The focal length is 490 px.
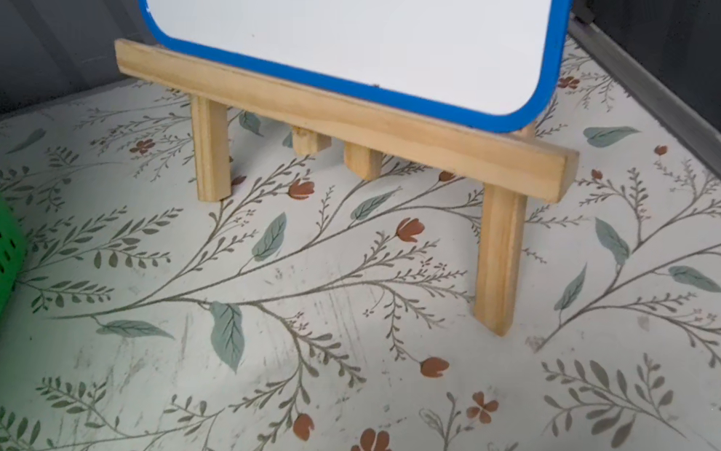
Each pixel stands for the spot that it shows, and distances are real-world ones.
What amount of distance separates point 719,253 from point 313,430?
21.1 centimetres

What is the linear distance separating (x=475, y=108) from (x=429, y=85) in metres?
0.019

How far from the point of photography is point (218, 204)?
0.319 meters

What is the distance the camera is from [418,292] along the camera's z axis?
0.810ft

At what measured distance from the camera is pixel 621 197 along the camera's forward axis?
25.5 centimetres

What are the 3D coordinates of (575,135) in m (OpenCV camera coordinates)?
(0.140, -0.055, 0.296)

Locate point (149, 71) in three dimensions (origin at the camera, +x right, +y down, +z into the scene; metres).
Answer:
(-0.097, -0.069, 0.258)

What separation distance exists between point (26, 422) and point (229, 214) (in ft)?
0.416

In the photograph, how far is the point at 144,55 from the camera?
0.258 metres

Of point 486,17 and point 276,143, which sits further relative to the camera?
point 276,143

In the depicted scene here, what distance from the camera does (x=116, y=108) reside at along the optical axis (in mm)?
411

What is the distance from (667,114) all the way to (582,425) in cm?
23.9

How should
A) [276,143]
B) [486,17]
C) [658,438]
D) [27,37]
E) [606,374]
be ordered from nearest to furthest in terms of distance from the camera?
[486,17] → [658,438] → [606,374] → [276,143] → [27,37]

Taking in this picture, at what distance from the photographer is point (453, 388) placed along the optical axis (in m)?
0.211

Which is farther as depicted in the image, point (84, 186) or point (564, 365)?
point (84, 186)

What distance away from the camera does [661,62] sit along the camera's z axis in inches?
13.63

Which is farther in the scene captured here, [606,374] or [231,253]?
[231,253]

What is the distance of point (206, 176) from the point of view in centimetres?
30.4

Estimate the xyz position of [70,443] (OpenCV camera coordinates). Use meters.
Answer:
(-0.120, 0.087, 0.240)

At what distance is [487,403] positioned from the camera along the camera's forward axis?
203 mm

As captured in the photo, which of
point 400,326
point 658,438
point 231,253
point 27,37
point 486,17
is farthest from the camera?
point 27,37

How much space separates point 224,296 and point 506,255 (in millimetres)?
151

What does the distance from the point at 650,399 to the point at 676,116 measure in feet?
0.737
